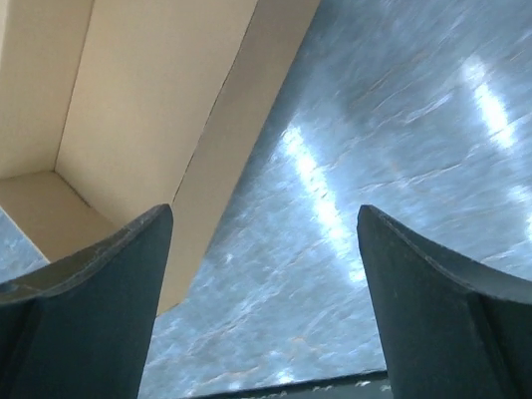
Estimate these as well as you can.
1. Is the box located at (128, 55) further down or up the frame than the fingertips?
Up
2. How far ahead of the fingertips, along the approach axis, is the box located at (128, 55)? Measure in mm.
175 millimeters
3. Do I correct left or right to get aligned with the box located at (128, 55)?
Left
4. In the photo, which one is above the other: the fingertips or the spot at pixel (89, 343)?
The fingertips
